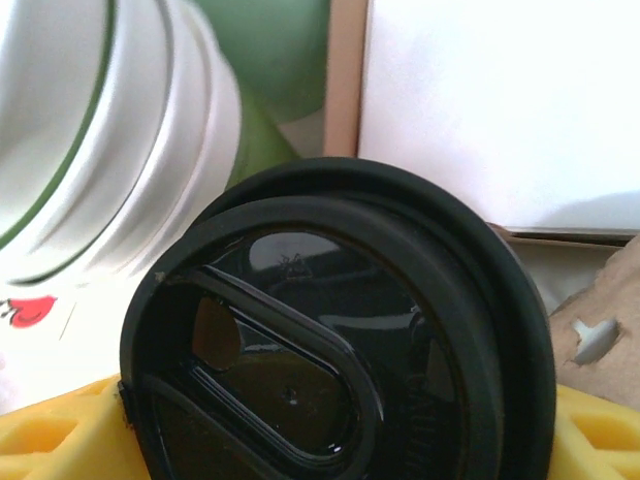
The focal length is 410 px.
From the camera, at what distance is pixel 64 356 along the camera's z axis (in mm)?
249

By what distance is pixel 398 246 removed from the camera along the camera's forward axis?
6.3 centimetres

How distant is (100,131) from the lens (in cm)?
7.2

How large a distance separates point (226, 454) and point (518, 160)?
0.144 metres

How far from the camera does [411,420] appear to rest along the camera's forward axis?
6.4 centimetres

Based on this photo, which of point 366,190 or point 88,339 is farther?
point 88,339

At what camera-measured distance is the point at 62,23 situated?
0.061 m

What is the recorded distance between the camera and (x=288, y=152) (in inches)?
6.94

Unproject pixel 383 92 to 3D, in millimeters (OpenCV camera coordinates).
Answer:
(28, -65, 178)

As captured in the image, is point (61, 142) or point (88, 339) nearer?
point (61, 142)

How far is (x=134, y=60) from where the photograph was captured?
0.248ft

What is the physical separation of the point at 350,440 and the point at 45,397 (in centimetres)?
26.0

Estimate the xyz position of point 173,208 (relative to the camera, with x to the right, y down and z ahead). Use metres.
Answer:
(-0.036, -0.008, 0.101)

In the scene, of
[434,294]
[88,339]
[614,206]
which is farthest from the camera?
[88,339]

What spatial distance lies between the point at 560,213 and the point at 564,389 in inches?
3.63

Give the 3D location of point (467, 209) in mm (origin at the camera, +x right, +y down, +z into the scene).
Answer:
(25, -5, 67)

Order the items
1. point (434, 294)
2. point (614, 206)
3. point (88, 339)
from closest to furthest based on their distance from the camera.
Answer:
1. point (434, 294)
2. point (614, 206)
3. point (88, 339)

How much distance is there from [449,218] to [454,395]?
2.8 centimetres

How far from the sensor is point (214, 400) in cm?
7.8

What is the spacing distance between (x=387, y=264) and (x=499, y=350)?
23 mm

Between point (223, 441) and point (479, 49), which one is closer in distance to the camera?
point (223, 441)

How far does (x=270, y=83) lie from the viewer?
0.595 feet

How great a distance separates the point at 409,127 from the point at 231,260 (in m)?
0.123
